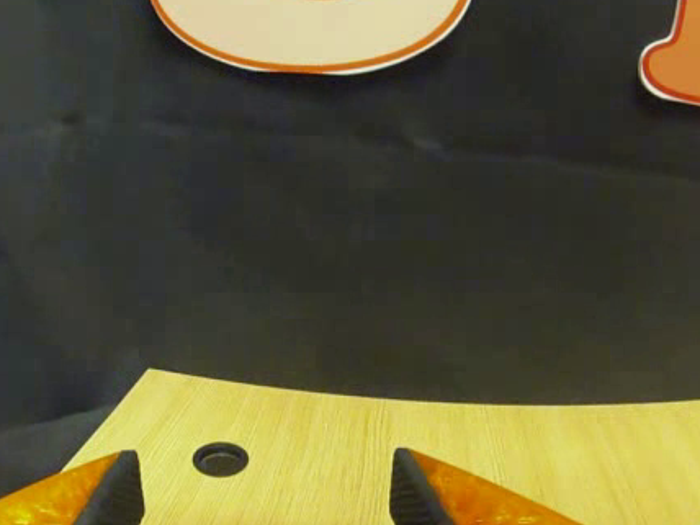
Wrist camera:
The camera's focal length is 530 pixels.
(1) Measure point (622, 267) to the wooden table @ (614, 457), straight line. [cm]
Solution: about 24.3 centimeters
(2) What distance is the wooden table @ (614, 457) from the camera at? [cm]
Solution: about 49.9 centimeters
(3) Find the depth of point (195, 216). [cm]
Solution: about 47.9 centimeters
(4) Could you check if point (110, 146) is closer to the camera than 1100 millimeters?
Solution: yes
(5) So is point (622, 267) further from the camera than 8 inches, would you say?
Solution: yes
